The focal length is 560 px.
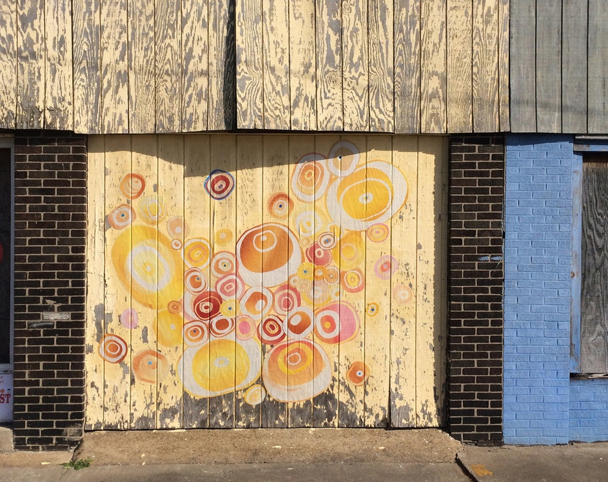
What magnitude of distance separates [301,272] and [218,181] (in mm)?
1068

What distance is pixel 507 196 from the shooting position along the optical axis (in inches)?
190

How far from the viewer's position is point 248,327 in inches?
192

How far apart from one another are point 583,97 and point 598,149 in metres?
0.47

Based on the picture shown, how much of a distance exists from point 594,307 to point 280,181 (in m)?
3.00

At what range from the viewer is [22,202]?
4.72 m

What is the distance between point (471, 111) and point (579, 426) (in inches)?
114

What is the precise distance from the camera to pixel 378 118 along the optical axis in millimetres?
4761

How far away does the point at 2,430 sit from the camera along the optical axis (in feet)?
15.8

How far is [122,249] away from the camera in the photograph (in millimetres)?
4842

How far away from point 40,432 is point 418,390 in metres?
3.21

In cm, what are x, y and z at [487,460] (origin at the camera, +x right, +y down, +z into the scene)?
(148, 178, 456)

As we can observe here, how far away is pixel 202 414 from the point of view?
16.0 feet

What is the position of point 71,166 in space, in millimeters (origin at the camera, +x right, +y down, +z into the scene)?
(-1952, -624, 4743)

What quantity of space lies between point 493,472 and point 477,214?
81.2 inches

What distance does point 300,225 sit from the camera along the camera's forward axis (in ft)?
16.0

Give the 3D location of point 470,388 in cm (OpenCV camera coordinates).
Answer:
(142, 126, 482)

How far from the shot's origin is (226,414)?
488cm
